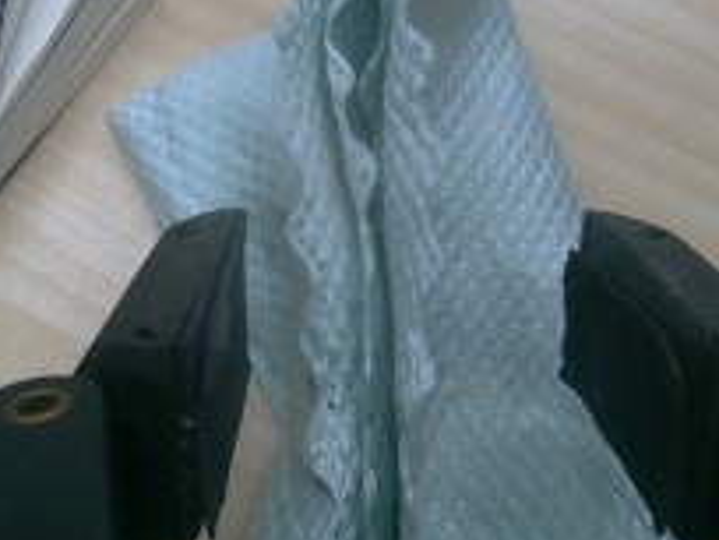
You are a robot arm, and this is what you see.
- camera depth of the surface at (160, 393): 6.8 cm
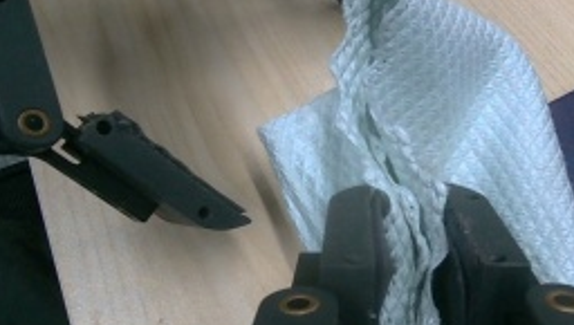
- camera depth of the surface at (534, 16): 15.3 cm
